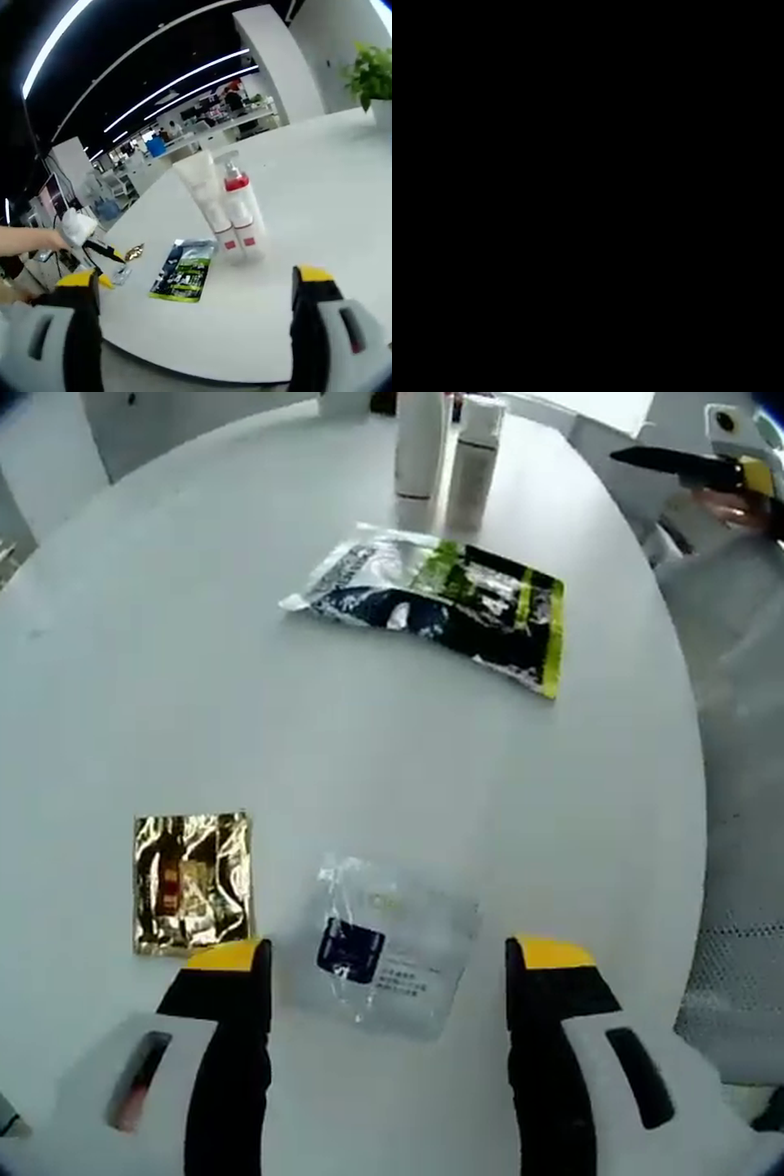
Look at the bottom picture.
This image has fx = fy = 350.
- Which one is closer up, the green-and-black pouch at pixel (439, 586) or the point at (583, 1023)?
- the point at (583, 1023)
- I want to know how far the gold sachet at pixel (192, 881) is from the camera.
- 12.4 cm
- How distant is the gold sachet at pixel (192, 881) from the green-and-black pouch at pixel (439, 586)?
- 20.3 cm
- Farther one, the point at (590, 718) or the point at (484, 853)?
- the point at (590, 718)
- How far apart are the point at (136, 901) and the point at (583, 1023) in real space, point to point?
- 17.2 cm
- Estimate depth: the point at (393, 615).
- 17.0 cm
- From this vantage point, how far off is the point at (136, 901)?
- 11.8 cm
